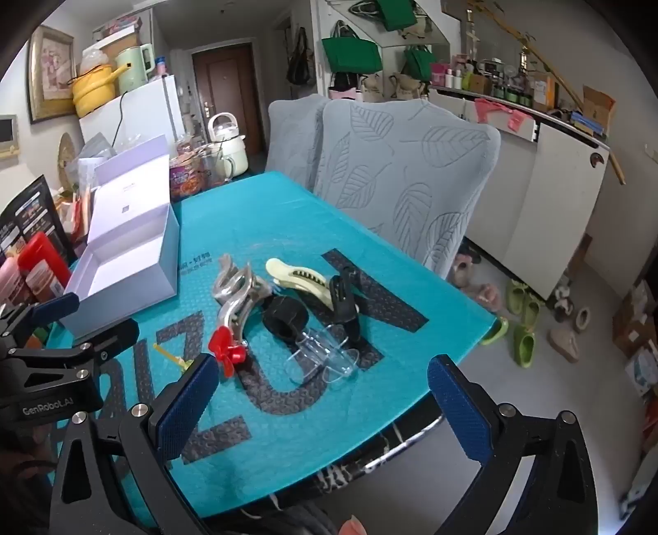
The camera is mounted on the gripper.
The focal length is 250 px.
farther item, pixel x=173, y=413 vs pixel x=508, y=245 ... pixel x=508, y=245
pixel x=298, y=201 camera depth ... 0.463 m
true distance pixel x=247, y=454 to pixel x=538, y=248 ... 1.487 m
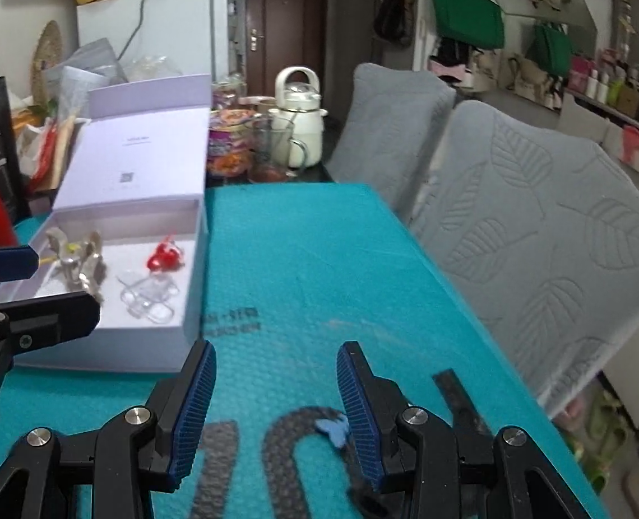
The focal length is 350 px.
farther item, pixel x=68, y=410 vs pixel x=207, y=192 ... pixel x=207, y=192
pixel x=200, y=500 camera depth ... 0.185 m
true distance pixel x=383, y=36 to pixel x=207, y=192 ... 2.024 m
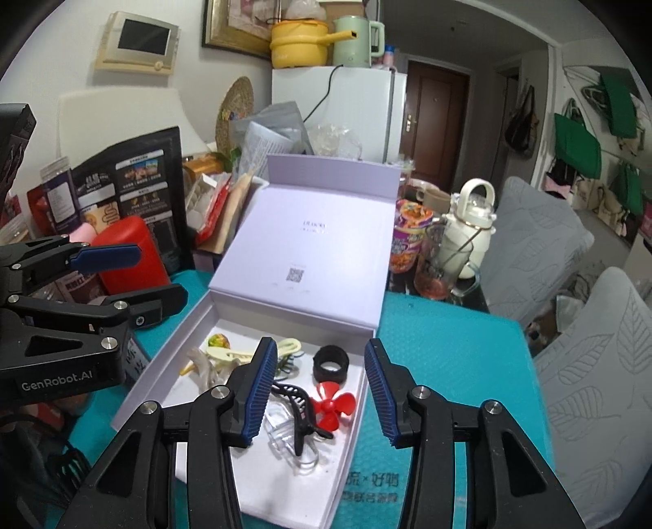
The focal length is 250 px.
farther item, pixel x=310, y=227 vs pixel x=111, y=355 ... pixel x=310, y=227
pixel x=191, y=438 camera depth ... 0.054 m
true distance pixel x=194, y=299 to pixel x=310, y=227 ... 0.214 m
